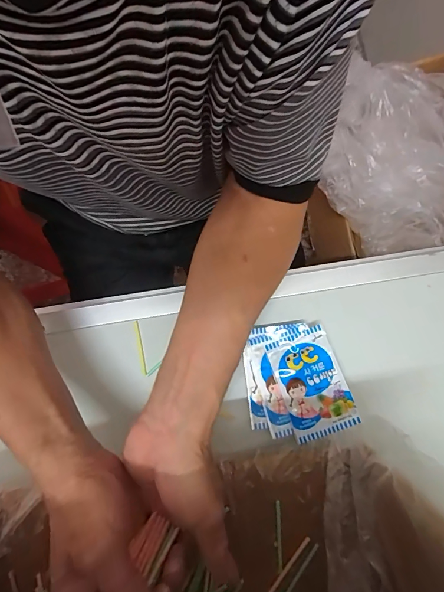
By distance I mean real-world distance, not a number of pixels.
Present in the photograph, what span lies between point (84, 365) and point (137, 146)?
0.260 metres

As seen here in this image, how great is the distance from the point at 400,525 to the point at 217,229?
0.261 metres

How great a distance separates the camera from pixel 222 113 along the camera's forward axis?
0.234m

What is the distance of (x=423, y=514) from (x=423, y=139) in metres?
0.627

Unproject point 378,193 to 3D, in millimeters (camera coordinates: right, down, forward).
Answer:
(317, -208, 681)

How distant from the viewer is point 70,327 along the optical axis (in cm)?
41.8

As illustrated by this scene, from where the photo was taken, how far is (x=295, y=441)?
13.73 inches

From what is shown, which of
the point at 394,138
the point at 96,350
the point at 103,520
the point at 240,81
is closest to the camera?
the point at 240,81

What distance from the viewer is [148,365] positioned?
396 millimetres

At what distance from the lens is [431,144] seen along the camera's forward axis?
61.0cm

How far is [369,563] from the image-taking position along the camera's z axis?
274 mm

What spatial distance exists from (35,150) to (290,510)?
392 mm

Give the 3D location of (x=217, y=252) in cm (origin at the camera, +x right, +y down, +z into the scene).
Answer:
(-0.3, -3.9, 30.6)

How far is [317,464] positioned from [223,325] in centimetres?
17.9

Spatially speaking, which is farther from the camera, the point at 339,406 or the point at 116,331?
the point at 116,331

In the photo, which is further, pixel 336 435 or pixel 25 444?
pixel 336 435

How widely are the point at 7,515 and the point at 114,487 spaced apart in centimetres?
16.6

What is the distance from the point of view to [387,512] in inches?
9.94

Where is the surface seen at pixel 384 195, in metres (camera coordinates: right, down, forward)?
(0.325, -0.202, 0.676)

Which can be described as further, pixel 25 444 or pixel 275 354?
pixel 275 354

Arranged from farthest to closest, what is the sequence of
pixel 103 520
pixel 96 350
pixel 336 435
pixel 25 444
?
pixel 96 350
pixel 336 435
pixel 25 444
pixel 103 520

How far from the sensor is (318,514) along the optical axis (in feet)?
1.109

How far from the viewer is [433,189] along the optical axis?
583mm
